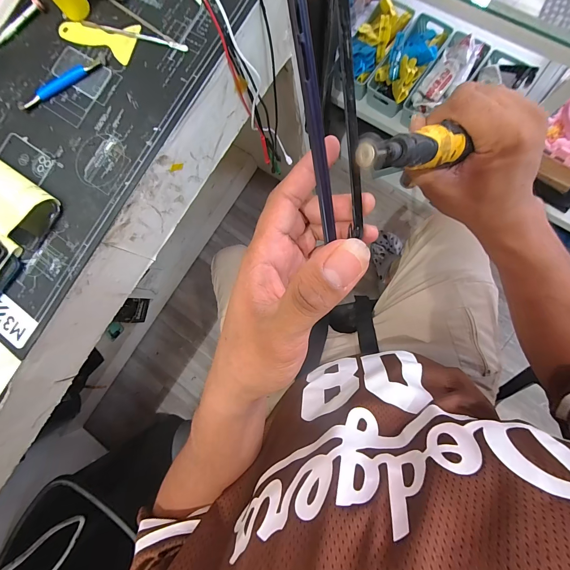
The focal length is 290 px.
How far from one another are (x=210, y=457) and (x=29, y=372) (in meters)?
0.332

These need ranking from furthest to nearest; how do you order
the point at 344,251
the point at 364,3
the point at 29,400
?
the point at 364,3
the point at 29,400
the point at 344,251

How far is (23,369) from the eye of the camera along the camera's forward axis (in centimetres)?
38.2

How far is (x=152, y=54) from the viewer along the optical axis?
37.9 centimetres

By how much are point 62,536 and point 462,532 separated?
930 mm

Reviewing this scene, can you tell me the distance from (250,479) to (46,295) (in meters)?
0.346

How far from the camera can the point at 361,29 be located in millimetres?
722

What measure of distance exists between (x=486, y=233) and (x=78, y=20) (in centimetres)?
57.6

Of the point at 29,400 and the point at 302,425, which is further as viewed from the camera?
the point at 29,400

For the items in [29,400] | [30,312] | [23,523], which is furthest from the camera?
[23,523]

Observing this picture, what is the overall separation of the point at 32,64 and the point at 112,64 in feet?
0.414

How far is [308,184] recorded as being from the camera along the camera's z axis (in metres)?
0.180

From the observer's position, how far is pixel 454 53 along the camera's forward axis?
2.187ft

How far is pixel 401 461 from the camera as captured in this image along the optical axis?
8.13 inches

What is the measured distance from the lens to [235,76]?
0.399 m

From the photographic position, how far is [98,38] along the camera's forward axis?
15.38 inches

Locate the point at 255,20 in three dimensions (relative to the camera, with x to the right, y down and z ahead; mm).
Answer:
(-37, -336, 366)

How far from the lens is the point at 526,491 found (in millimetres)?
159

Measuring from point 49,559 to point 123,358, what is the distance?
1.972 ft

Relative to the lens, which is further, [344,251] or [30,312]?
[30,312]

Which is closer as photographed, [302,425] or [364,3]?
[302,425]

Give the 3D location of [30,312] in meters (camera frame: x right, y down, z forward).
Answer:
(-0.334, 0.036, 0.377)

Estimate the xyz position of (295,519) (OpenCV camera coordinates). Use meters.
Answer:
(0.006, 0.146, 0.179)
